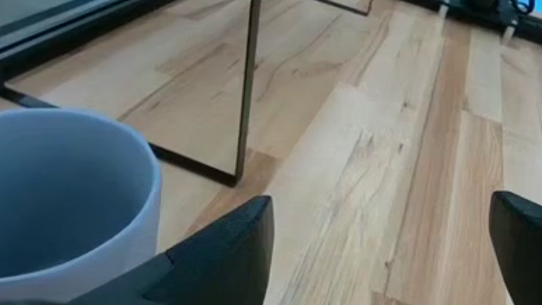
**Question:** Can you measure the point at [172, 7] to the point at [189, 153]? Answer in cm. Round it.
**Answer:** I get 27 cm.

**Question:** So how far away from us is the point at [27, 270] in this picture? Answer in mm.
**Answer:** About 239 mm from the camera.

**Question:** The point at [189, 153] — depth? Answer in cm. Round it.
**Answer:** Depth: 35 cm.

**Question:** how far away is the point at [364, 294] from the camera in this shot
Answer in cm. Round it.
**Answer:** The point at [364, 294] sits about 27 cm away.

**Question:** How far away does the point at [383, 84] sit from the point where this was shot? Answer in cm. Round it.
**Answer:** Its depth is about 47 cm.

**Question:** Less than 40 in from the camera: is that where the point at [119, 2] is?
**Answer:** Yes.

